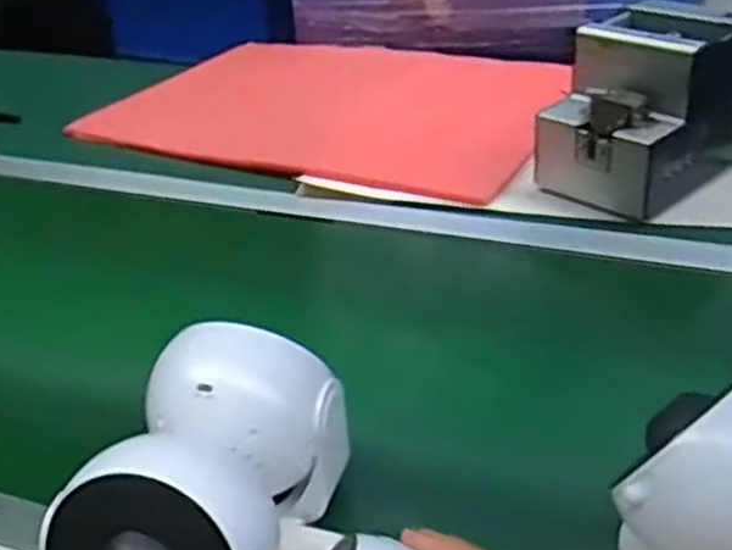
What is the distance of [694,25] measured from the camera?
2.744 ft

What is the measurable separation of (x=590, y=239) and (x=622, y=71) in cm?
15.9

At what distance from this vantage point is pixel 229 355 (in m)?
0.485

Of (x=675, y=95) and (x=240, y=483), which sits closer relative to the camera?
(x=240, y=483)

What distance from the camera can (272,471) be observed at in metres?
0.482

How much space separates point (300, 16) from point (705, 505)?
1022mm

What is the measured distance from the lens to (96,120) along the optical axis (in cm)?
109.0

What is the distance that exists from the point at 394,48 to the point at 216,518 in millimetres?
968

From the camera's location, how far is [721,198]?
0.841m

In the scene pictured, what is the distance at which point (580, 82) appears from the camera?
34.11 inches

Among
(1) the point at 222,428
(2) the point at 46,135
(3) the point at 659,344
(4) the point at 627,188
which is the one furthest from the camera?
(2) the point at 46,135

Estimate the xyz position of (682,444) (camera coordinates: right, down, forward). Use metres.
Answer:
(0.148, 0.079, 0.423)

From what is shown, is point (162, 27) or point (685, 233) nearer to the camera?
point (685, 233)

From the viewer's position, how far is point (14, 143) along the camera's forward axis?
115.1cm

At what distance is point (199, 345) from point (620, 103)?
48.5cm

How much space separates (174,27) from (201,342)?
199.1cm

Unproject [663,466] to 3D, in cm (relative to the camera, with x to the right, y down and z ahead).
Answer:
(14.1, 9.1, 42.7)

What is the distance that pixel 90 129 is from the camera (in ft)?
3.555

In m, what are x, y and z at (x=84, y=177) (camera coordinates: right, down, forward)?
(-0.306, -0.106, 0.980)

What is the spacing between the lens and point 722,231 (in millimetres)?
804

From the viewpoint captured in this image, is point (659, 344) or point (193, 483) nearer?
point (193, 483)

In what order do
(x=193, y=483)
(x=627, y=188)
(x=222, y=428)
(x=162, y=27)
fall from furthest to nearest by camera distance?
(x=162, y=27), (x=627, y=188), (x=222, y=428), (x=193, y=483)
